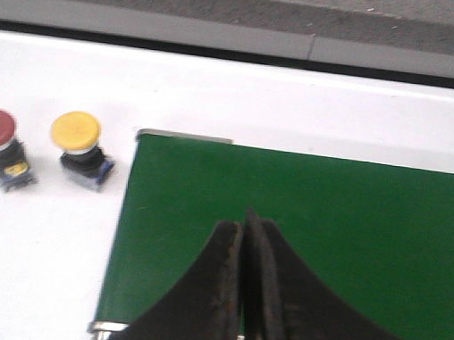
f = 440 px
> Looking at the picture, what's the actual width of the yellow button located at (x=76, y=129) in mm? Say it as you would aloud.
thirty-seven millimetres
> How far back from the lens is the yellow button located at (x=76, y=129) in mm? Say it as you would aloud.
three hundred fifty-two millimetres
